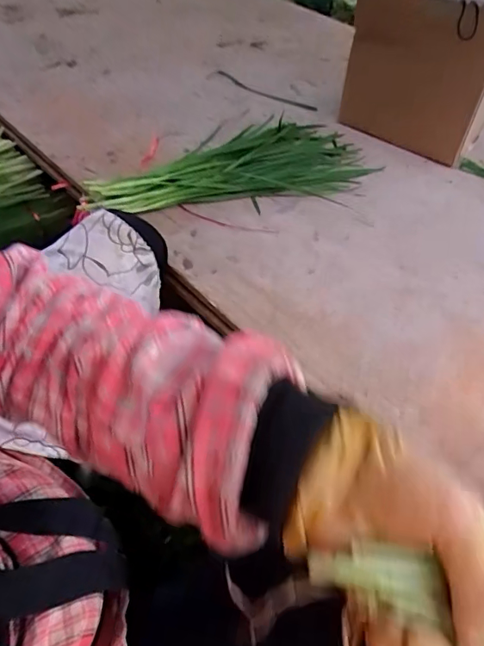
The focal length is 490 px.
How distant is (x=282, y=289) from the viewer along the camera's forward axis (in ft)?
1.883

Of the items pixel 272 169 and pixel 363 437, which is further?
pixel 272 169

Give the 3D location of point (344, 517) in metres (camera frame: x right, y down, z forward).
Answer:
(0.041, 0.078, 0.197)

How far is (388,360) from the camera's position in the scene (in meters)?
0.526

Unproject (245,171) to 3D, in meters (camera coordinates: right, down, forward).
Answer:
(0.006, -0.215, 0.695)

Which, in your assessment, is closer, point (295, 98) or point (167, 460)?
point (167, 460)

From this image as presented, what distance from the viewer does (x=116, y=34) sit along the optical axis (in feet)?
3.710

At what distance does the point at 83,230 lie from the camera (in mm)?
525

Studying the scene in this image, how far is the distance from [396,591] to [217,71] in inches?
39.66

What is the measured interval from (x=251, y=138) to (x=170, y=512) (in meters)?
0.632

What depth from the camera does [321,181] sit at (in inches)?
29.32

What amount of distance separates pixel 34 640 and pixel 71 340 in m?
0.194

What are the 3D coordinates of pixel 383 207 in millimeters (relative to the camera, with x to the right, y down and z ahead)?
(205, -167, 708)

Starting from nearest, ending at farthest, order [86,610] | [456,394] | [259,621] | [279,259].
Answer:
[259,621], [86,610], [456,394], [279,259]

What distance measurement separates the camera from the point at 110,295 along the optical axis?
30.2 cm

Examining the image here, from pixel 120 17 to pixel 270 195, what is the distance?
783mm

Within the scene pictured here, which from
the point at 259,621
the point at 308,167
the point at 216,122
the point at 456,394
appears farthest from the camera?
the point at 216,122

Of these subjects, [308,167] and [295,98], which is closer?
[308,167]

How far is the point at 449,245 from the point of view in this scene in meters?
0.646

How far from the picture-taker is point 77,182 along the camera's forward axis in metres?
0.705

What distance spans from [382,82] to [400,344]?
558mm

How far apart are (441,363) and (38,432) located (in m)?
0.414

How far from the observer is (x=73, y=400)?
0.269 meters
